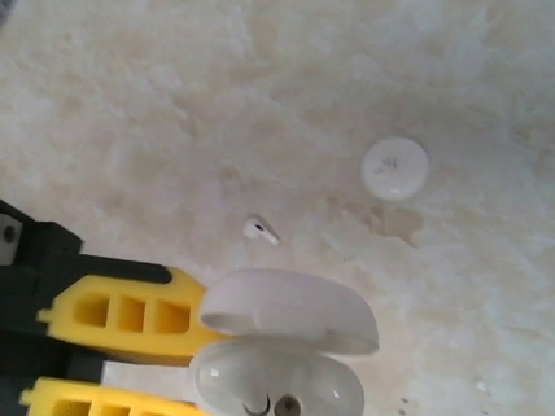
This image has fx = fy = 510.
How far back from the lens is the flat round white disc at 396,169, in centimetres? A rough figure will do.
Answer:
38 cm
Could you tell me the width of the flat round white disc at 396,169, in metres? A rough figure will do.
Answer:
0.05 m
